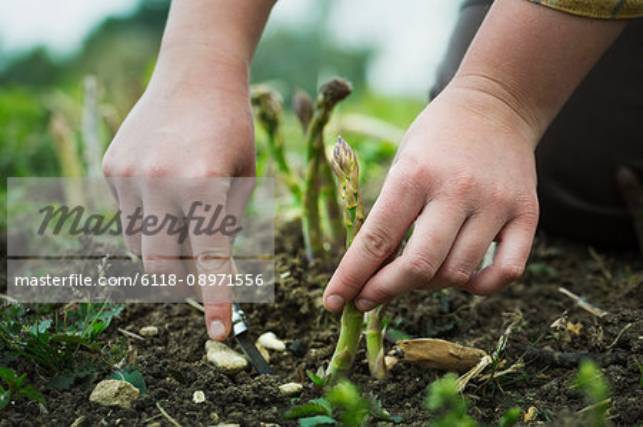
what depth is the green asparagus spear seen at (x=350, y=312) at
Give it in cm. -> About 62.5 centimetres from the camera.
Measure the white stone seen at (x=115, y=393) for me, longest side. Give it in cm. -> It's 3.0 centimetres long.
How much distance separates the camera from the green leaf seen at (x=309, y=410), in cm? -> Depth: 58.1 centimetres.
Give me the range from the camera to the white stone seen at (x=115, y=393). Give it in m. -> It's about 0.602 metres away.
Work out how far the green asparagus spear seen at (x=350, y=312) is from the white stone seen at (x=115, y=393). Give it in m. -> I get 0.165 metres.
